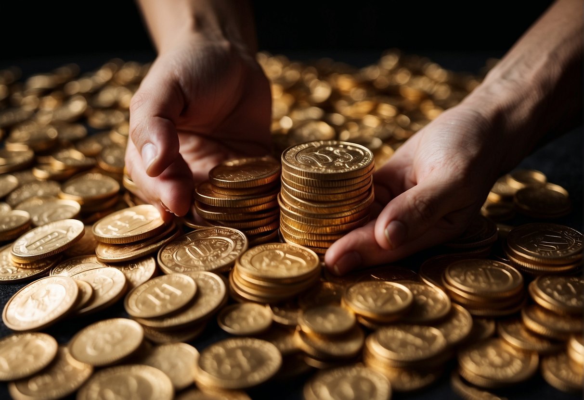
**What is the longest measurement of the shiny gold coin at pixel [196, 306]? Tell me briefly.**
It's about 0.036 m long.

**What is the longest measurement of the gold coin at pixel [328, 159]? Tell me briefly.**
It's about 0.042 m long.

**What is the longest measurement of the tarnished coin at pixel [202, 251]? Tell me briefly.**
It's about 0.043 m long.

